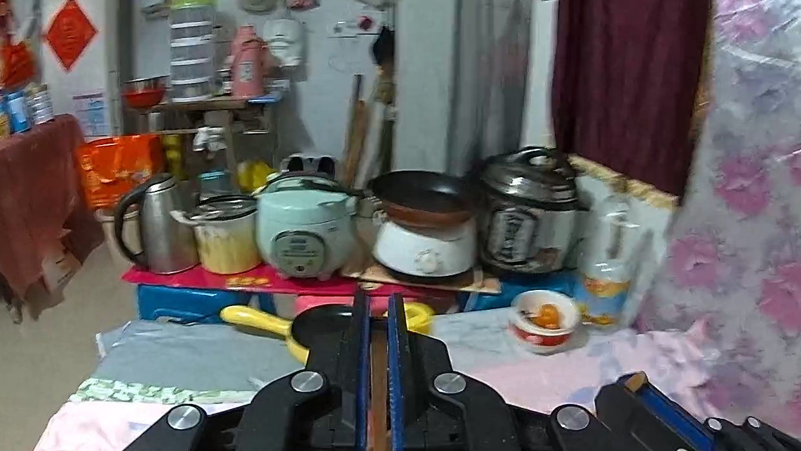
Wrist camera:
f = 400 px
**Question:** how far away is the bottle from the camera in this shot
a: 273 cm
b: 130 cm
c: 62 cm
d: 574 cm
**Answer:** c: 62 cm

**Question:** Depth of the kettle from the viewer?
a: 157 cm
b: 82 cm
c: 42 cm
**Answer:** b: 82 cm

**Question:** Ignore everything else; how wide is the rice cooker at (x=306, y=231)?
a: 50 cm
b: 209 cm
c: 24 cm
d: 102 cm
**Answer:** c: 24 cm

**Question:** From this vantage point, how far off is the pressure cooker at (x=532, y=212)?
a: 164 cm
b: 39 cm
c: 19 cm
d: 80 cm
**Answer:** d: 80 cm

